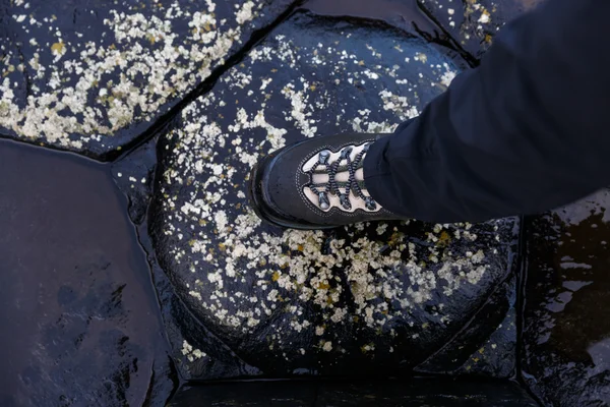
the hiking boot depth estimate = 33 in
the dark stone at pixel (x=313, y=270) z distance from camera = 35 in
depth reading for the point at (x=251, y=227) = 35 in
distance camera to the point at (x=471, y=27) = 37 in
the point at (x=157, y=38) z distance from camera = 36 in
